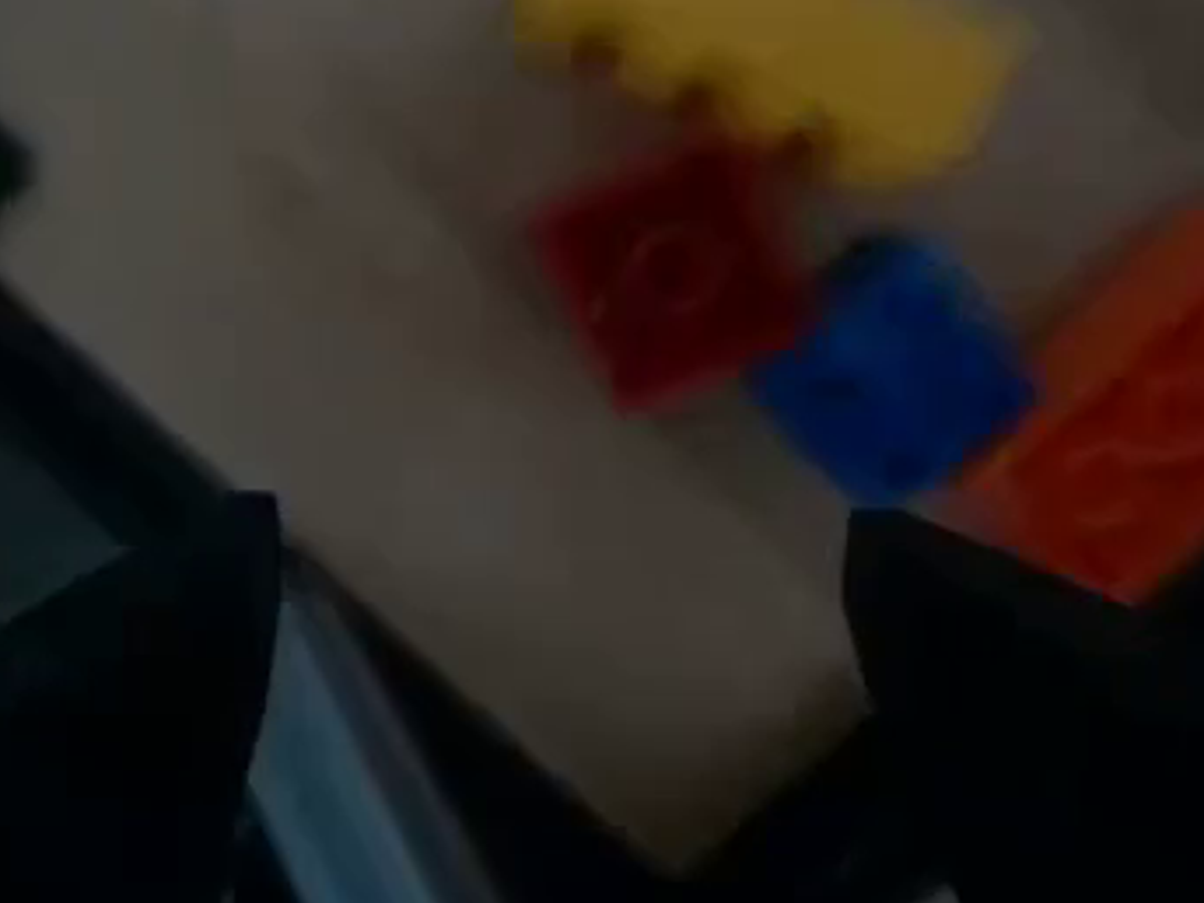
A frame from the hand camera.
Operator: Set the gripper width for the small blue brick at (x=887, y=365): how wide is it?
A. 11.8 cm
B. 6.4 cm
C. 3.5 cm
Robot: C
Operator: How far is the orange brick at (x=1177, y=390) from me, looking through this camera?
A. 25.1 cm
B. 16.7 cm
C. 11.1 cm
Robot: B
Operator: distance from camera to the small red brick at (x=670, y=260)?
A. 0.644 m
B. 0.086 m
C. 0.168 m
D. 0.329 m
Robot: C
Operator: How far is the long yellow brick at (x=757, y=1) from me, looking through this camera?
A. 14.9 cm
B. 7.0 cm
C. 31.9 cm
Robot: A
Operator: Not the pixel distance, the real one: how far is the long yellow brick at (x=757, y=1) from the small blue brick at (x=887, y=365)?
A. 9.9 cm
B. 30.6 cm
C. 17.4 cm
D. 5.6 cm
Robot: D
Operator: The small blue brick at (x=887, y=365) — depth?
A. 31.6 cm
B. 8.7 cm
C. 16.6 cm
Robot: C
